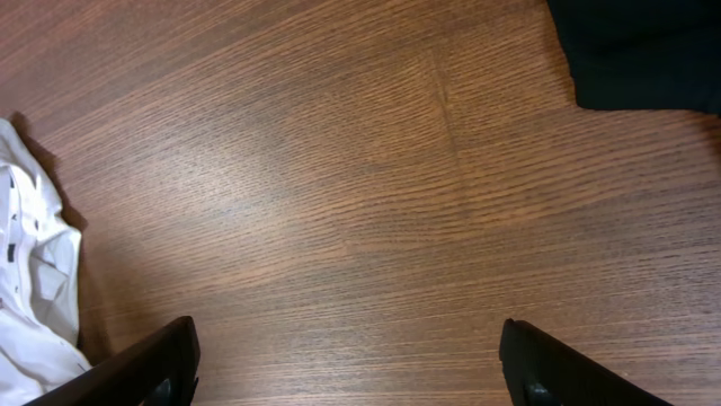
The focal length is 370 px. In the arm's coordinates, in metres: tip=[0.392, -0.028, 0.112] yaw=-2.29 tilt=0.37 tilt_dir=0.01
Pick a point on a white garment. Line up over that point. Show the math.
White garment: pixel (43, 361)
Where the gripper would land: (411, 230)
Error right in the picture: about -0.323 m
Error up in the picture: about -0.143 m
Picture right, in the arm's axes = (cos(yaw), sin(yaw)) = (cos(-2.29), sin(-2.29)) = (-0.659, -0.752)
Picture up, in the arm's axes = (-sin(yaw), cos(yaw)) = (0.752, -0.659)
Move = error right * picture right + error up * picture up = -0.323 * (-0.659, -0.752) + (-0.143) * (0.752, -0.659) = (0.105, 0.337) m
Target = tip + move = (0.392, -0.028) + (0.105, 0.337) = (0.497, 0.309) m
Distance to move = sqrt(0.105^2 + 0.337^2) = 0.353 m
Lined up already (within 0.02 m)? 0.353 >= 0.02, so no
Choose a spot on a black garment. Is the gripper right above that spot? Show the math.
Black garment: pixel (642, 44)
Where the gripper would land: (411, 230)
Error right in the picture: about 0.103 m
Error up in the picture: about 0.095 m
Picture right, in the arm's axes = (cos(yaw), sin(yaw)) = (cos(-2.29), sin(-2.29)) = (-0.659, -0.752)
Picture up, in the arm's axes = (-sin(yaw), cos(yaw)) = (0.752, -0.659)
Move = error right * picture right + error up * picture up = 0.103 * (-0.659, -0.752) + 0.095 * (0.752, -0.659) = (0.004, -0.140) m
Target = tip + move = (0.392, -0.028) + (0.004, -0.140) = (0.396, -0.168) m
Distance to move = sqrt(0.004^2 + (-0.140)^2) = 0.140 m
Lined up (within 0.02 m)? 0.140 >= 0.02, so no
